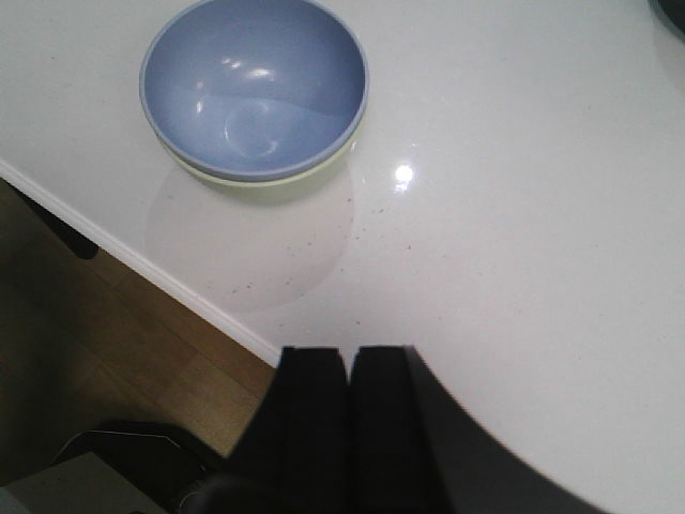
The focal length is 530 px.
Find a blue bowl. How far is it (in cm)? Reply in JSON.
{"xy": [255, 86], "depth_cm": 37.2}
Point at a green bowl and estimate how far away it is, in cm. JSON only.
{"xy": [257, 179], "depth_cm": 29.6}
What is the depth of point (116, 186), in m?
0.370
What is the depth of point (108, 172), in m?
0.376
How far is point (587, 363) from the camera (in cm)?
31.4
